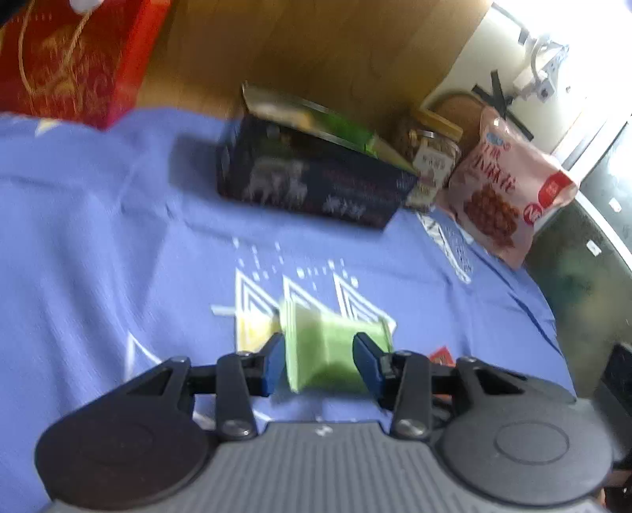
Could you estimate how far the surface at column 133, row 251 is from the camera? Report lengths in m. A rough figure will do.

Approximately 0.16 meters.

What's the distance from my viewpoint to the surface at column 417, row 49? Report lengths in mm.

Approximately 326 millimeters.

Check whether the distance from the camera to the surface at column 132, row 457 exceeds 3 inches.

Nope.

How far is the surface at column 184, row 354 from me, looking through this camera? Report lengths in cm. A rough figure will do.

Approximately 14 centimeters.

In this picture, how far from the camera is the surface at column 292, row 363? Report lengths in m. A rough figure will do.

Approximately 0.16 meters.

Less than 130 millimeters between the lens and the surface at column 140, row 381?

Yep.

